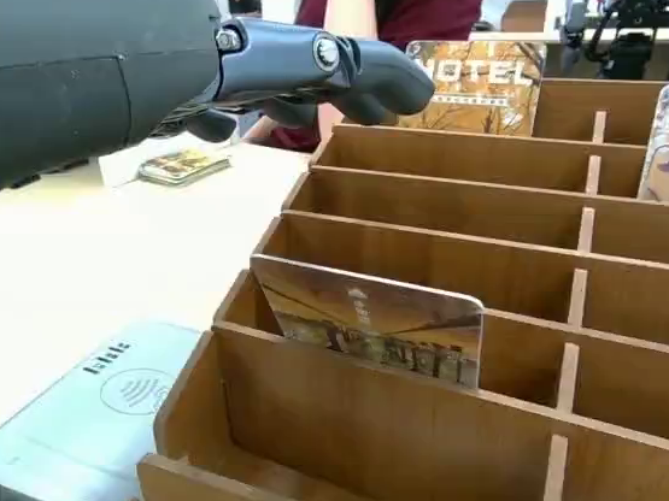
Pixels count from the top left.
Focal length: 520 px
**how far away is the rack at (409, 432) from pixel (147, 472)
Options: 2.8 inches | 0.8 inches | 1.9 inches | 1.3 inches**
2.8 inches

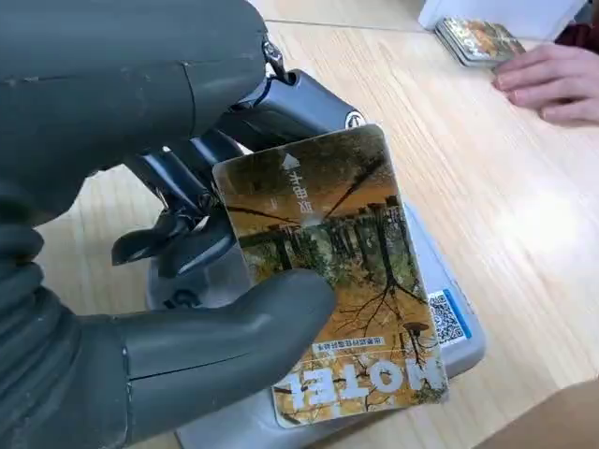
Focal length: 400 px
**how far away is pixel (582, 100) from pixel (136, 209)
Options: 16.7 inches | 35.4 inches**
16.7 inches

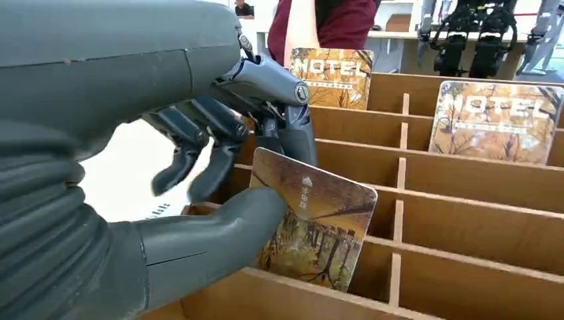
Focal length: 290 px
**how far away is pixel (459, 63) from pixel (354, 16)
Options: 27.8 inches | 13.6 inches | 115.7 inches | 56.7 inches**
56.7 inches

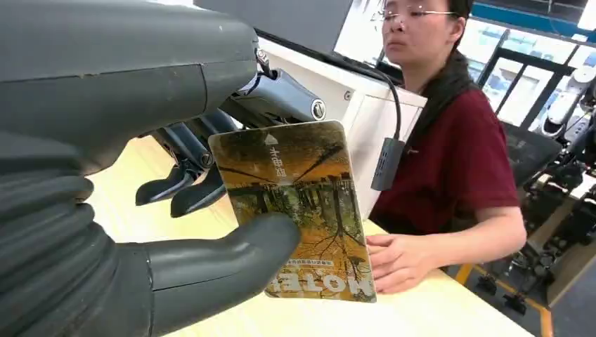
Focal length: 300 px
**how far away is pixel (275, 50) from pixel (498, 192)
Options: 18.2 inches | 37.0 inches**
18.2 inches

